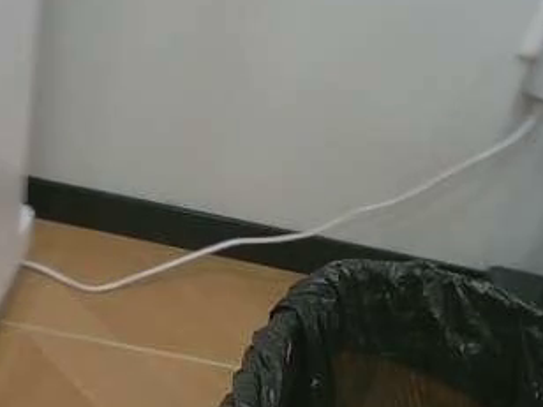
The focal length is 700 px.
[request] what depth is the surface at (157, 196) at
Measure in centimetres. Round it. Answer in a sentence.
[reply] The z-distance from the camera to the surface at (157, 196) is 93 centimetres.
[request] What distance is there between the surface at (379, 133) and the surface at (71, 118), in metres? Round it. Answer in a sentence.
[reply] The direct distance between the surface at (379, 133) and the surface at (71, 118) works out to 0.39 metres.
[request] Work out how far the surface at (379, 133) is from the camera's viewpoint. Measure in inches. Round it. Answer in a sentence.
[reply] The depth of the surface at (379, 133) is 35 inches.
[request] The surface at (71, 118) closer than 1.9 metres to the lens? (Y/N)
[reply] Y
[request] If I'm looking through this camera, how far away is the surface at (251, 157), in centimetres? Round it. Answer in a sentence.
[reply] The surface at (251, 157) appears at a camera distance of 91 centimetres.
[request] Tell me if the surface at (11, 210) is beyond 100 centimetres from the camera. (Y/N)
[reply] N
